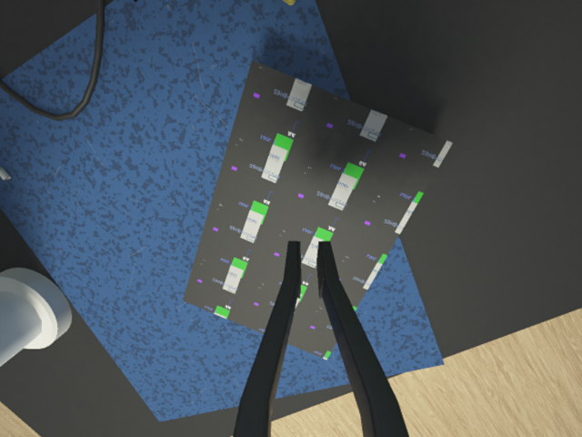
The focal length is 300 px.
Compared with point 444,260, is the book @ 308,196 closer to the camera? Yep.
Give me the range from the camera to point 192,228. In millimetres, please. 267
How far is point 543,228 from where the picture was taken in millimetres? 225
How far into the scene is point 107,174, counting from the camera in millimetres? 260
